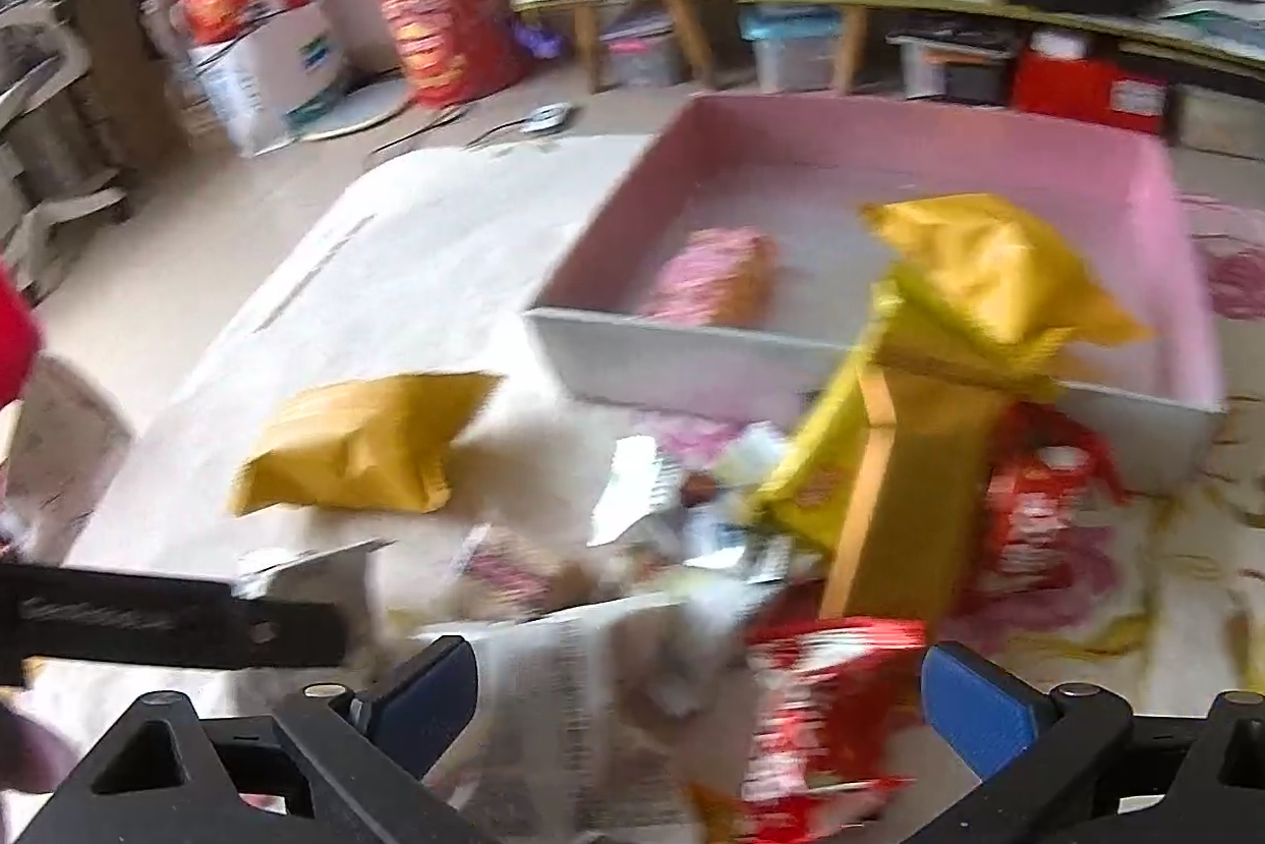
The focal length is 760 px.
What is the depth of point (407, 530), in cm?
28.1
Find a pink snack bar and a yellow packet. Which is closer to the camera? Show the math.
Pink snack bar: pixel (716, 282), depth ≈ 29.7 cm
Yellow packet: pixel (349, 443), depth ≈ 26.3 cm
Depths: 26.3 < 29.7
Closer to the camera: yellow packet
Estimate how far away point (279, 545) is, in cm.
28.7
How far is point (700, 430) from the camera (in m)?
0.291
